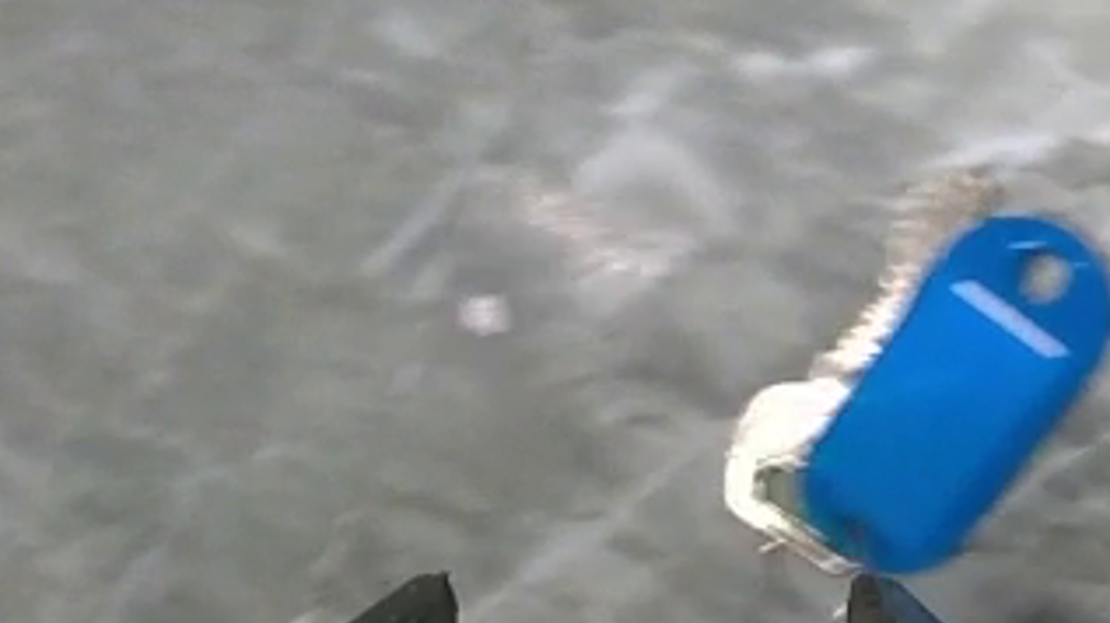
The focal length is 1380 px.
Would moving the silver key near (775, 435) left or right bring it to the horizontal centre of the image? -> left
In this gripper camera view, is the blue key near (985, 365) too wide to fit between fingers that open to 0.05 meters? (yes/no) -> no
Toward which side of the frame must the silver key near (775, 435) be moved to get to the blue key near (985, 365)? Say left or right. -> right
